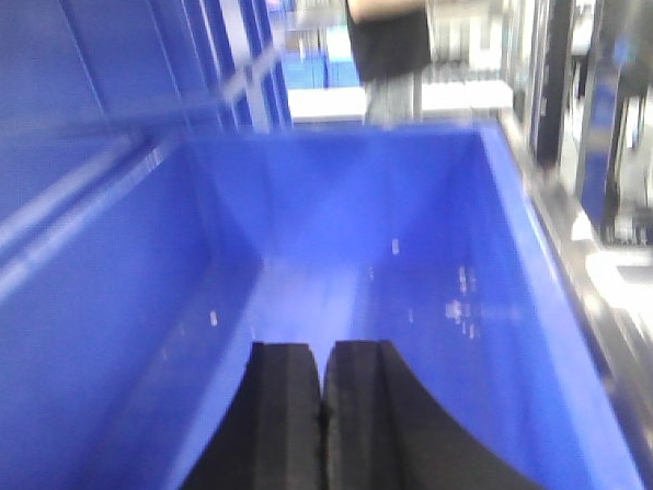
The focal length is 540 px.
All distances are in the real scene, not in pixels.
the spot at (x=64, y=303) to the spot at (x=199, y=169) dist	256 mm
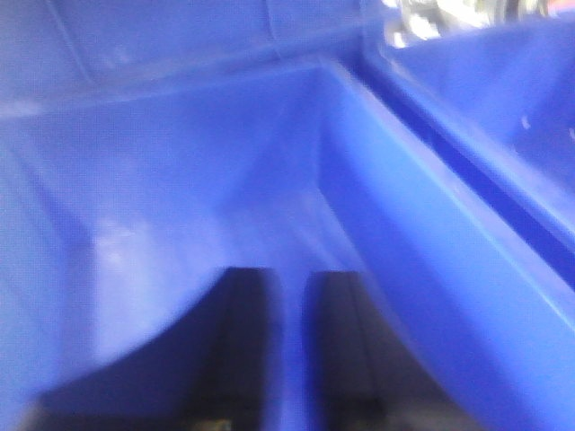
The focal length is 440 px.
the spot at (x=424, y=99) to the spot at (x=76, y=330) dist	384 mm
